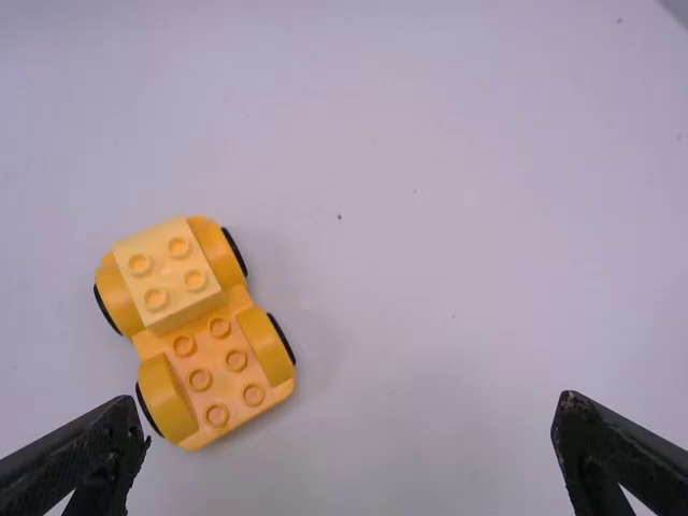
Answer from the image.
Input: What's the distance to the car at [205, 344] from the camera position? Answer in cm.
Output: 17.5
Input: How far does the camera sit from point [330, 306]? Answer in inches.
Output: 8.3
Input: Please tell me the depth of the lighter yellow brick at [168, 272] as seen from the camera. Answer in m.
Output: 0.167
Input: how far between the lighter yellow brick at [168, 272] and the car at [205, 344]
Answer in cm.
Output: 3.4
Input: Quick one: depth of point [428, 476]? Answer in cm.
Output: 18.7
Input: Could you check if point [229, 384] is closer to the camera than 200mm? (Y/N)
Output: Y
